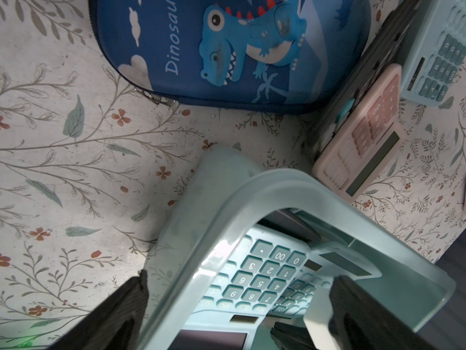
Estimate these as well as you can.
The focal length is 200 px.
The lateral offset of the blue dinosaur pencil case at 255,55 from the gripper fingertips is 1.5cm right.
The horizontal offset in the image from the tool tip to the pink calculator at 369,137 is 15.3cm right.
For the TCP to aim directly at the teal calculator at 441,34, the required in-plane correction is 23.2cm right and 12.0cm up.
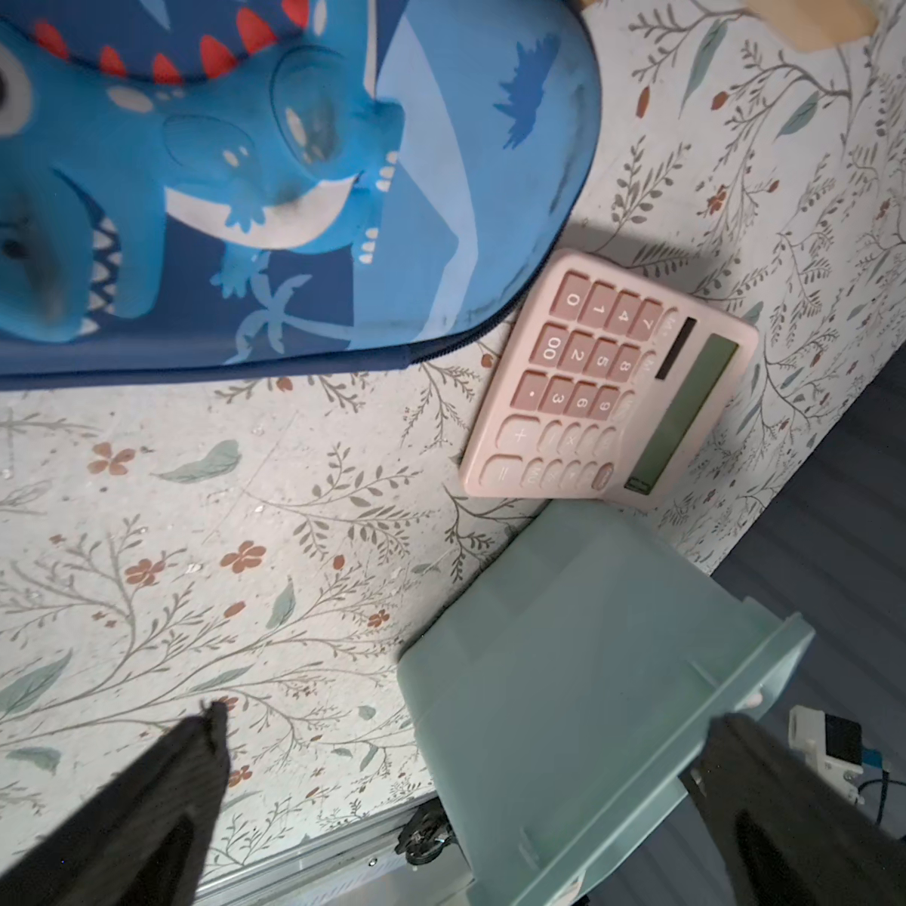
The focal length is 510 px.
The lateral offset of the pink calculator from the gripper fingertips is 8.1cm right.
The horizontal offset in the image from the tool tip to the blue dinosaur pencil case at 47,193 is 7.2cm left.
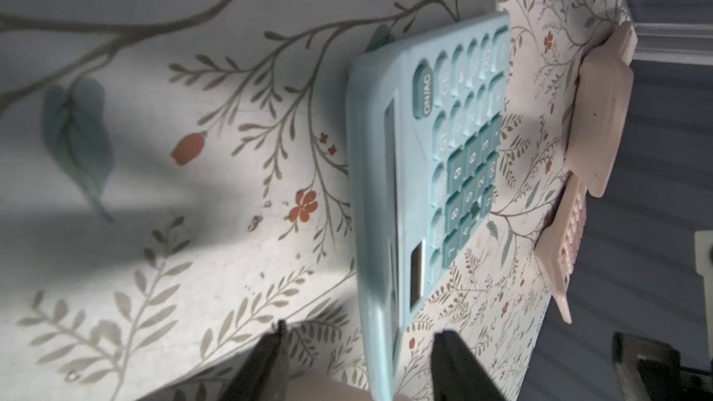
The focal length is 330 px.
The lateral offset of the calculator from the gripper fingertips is 2.5cm right.
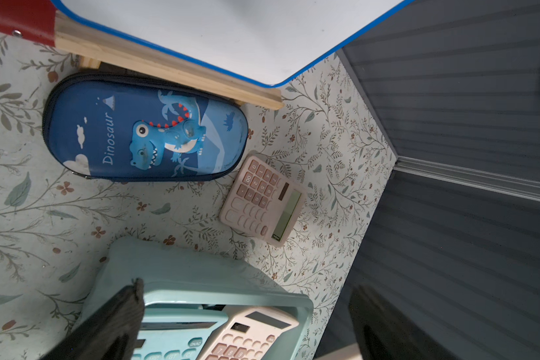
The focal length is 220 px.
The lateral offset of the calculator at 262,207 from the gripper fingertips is 3.4cm right.
